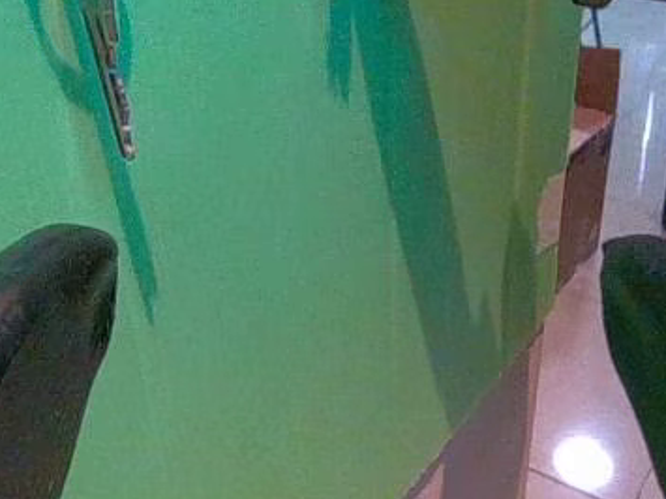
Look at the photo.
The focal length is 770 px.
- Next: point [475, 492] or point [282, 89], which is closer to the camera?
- I'd say point [282, 89].
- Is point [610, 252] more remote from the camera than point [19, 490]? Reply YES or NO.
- YES
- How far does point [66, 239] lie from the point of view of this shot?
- Close to 9.1 cm.
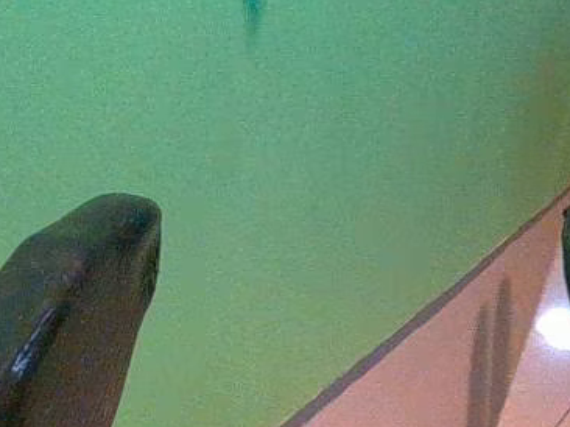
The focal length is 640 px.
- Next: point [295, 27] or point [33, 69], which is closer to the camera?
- I'd say point [33, 69].
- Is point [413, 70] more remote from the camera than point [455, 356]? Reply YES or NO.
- NO
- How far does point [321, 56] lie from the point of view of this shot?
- Close to 17.9 cm.
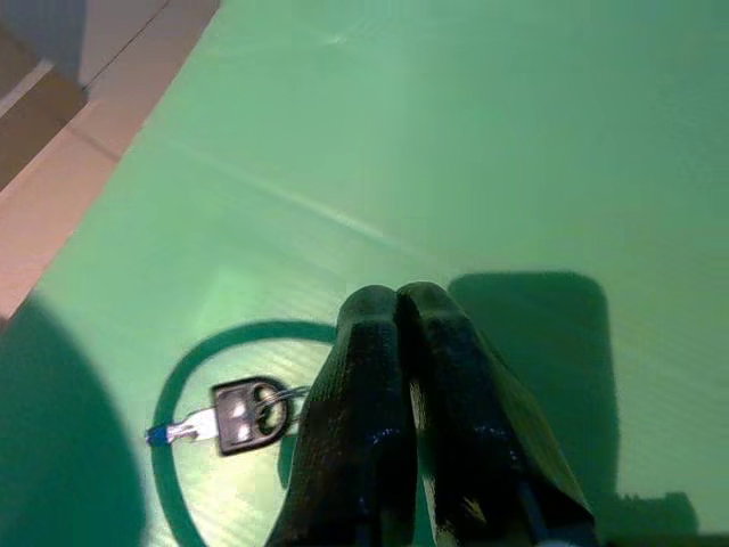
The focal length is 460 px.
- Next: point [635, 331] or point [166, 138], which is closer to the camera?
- I'd say point [635, 331].
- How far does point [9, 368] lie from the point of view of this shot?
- Close to 13.6 cm.
